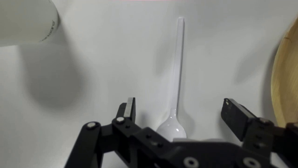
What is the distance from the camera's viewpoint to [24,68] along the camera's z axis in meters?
0.187

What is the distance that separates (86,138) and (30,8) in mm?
115

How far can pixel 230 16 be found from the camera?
159mm

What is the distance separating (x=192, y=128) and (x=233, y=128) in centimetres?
5.7

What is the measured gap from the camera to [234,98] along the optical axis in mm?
178

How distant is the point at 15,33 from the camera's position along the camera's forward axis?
12.3cm

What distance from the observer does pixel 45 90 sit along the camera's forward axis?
19.2cm

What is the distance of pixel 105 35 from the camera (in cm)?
17.2

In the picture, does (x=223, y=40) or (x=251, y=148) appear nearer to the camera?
(x=251, y=148)

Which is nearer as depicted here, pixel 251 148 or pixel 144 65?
pixel 251 148

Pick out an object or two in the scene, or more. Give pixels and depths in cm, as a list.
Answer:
- pale cup (25, 21): 12.7 cm
- wooden plate (282, 82): 15.9 cm
- white plastic spoon (178, 65): 17.2 cm

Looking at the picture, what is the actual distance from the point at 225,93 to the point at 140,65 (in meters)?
0.101

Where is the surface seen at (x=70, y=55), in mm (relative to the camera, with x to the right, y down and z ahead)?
(-86, -32, 180)

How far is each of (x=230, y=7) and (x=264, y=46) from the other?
0.053 metres

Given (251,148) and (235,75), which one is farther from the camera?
(235,75)

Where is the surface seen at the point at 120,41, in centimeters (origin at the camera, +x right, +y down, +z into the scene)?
(-2.8, -4.6, 17.3)

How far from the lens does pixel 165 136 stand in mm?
188

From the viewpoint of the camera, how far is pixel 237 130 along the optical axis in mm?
132
